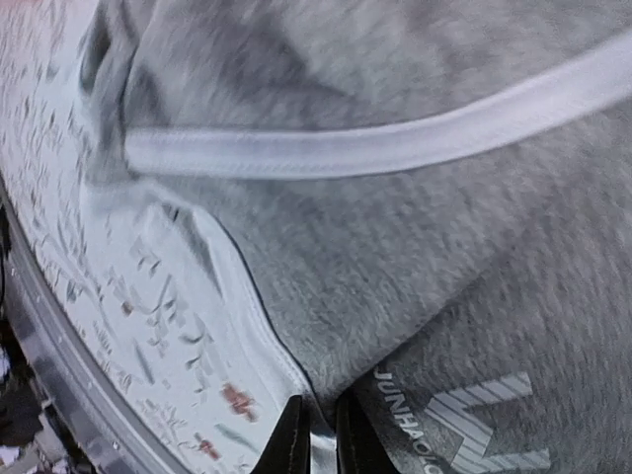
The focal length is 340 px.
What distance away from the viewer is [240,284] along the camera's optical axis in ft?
0.315

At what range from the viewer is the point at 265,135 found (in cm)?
7.6

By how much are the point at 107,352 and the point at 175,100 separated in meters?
0.184

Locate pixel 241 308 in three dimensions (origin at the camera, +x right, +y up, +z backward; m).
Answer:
(-0.023, -0.022, -0.100)

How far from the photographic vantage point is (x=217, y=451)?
14.8 cm

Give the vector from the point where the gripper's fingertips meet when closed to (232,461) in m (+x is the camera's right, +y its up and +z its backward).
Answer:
(-0.046, -0.065, -0.050)

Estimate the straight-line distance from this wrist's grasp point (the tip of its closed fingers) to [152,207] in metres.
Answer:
0.092

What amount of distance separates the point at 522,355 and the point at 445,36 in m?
0.066

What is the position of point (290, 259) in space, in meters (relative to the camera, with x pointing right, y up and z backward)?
(-0.007, -0.006, -0.082)

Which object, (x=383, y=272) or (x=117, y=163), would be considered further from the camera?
(x=117, y=163)

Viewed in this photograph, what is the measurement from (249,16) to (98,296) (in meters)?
0.176

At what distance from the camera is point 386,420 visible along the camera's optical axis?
0.084m

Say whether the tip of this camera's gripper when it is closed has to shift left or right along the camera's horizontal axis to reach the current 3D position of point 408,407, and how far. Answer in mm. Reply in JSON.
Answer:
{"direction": "right", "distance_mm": 23}

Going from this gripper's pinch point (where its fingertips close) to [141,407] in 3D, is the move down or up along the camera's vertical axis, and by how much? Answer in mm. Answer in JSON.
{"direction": "down", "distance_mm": 64}

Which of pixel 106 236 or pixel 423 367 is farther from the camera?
pixel 106 236

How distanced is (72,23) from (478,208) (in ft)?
0.717

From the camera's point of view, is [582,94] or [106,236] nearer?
[582,94]

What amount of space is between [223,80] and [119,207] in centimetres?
8.5

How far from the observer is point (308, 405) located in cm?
8.3

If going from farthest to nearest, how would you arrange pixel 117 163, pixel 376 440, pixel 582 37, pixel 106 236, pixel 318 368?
pixel 106 236
pixel 117 163
pixel 318 368
pixel 376 440
pixel 582 37

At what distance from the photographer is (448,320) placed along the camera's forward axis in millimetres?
67

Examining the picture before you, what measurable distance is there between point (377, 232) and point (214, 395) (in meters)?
0.109

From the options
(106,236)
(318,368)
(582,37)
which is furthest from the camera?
(106,236)

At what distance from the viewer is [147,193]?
0.114 m

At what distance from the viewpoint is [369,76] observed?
60 millimetres

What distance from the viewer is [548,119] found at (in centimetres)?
4.6

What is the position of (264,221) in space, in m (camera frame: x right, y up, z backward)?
(-0.013, 0.003, -0.083)
